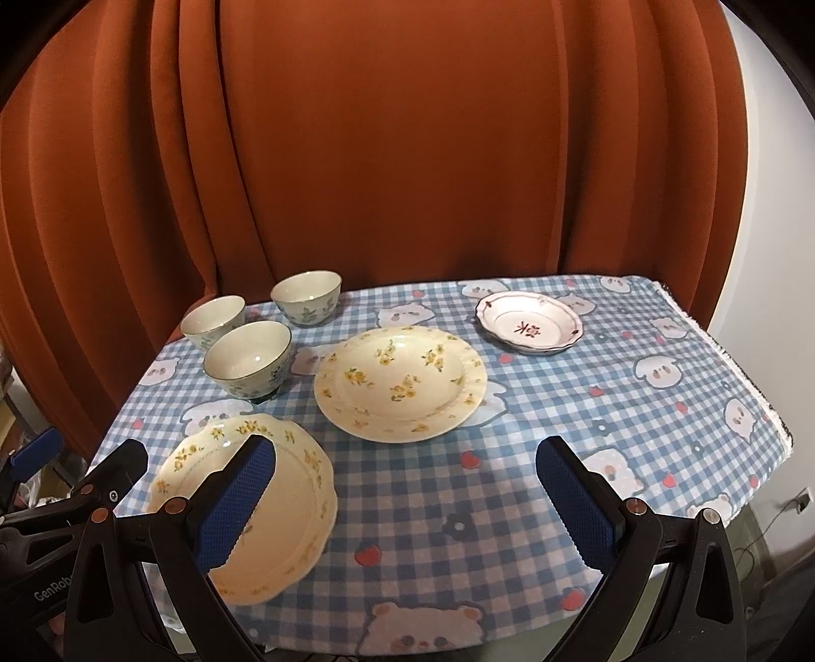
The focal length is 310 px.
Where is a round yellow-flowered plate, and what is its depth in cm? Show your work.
Location: (403, 385)
Opposite edges: (315, 392), (486, 378)
Span in the image = √((486 − 315)² + (392 − 378)²) = 172 px
Physical span ≈ 19.7 cm
Distance from the camera = focal length × physical span / span in the image = 310 × 19.7 / 172 = 35.5 cm
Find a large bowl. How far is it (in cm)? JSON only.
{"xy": [250, 361], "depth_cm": 39.9}
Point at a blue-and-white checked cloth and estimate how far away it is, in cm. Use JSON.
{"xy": [448, 548], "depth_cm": 22.8}
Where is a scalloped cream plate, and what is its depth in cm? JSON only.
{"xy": [284, 536], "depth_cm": 22.9}
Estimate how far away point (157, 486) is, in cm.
23.2
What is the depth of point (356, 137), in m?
0.430
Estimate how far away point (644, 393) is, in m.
0.346
